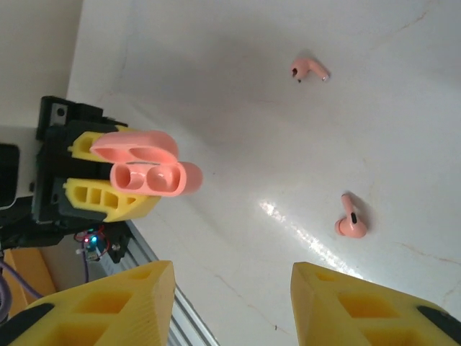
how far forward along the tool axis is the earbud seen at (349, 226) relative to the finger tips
around 0.095 m
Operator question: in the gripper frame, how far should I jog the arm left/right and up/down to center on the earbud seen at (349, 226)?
right: 0.084 m, down: 0.052 m
